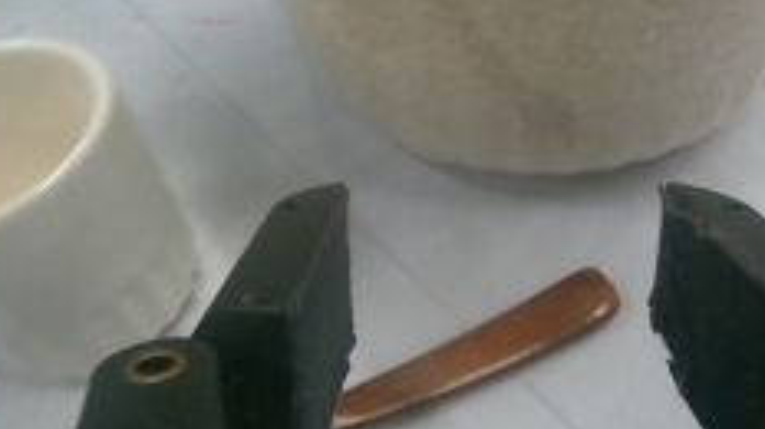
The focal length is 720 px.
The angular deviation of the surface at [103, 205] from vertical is 2 degrees.
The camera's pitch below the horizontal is 51 degrees.
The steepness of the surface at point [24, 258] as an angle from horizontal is 88 degrees.
